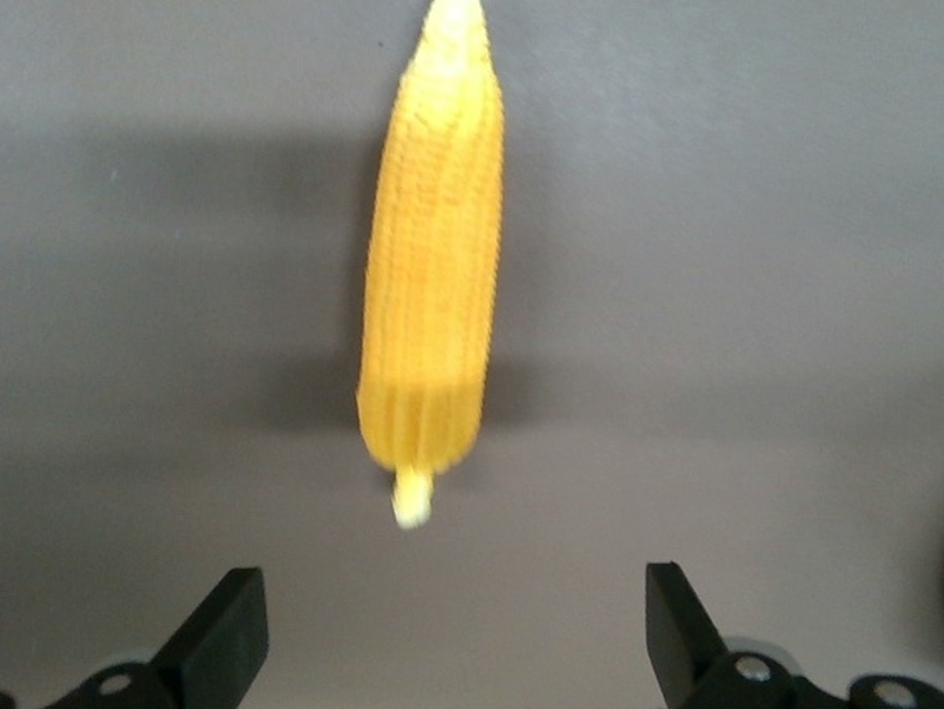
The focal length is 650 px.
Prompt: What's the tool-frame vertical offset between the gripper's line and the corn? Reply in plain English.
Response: About 3.4 inches up.

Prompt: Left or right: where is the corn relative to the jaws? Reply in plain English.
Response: Left, as far as I can tell.

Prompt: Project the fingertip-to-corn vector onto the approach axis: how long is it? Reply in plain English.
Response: Estimated 2.9 inches.

